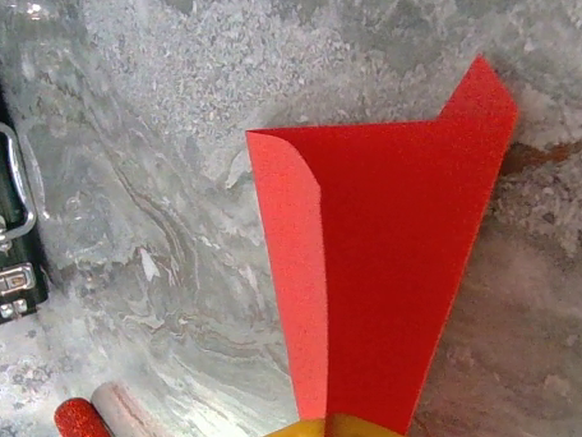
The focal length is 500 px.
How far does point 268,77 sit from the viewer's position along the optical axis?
14.0 cm

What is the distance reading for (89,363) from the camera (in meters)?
0.492

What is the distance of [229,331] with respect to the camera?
208 mm

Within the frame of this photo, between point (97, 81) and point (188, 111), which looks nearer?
point (188, 111)

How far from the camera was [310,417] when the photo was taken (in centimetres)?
16.8

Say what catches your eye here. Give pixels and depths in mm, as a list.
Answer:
- paper [389, 240]: 95 mm

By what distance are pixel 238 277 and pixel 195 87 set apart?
0.069m

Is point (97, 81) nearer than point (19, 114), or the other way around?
point (97, 81)

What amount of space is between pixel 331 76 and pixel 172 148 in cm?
9.9

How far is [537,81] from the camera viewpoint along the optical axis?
0.082 meters

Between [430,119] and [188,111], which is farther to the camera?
[188,111]

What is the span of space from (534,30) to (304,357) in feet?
0.376

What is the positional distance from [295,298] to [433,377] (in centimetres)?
5.1

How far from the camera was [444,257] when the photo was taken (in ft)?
0.312

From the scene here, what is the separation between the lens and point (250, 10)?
139mm

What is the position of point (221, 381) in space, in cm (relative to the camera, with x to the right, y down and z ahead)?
(-3.2, 7.6, 23.1)

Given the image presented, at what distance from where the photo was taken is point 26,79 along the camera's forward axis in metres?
0.362

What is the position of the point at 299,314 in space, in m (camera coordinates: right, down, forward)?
(0.003, 0.030, 0.154)
